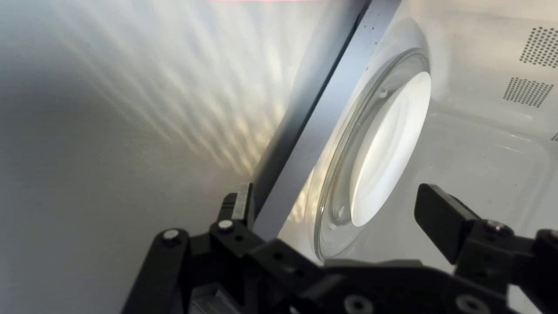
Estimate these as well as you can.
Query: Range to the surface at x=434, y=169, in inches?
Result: approximately 18.5 inches
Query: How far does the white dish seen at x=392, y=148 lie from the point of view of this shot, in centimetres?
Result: approximately 39.3 centimetres
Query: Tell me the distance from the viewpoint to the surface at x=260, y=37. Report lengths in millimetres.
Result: approximately 211 millimetres
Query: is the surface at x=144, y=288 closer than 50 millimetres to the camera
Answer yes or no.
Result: no
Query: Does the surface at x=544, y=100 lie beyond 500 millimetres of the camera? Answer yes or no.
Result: no
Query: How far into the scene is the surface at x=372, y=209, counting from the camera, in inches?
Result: approximately 14.9 inches
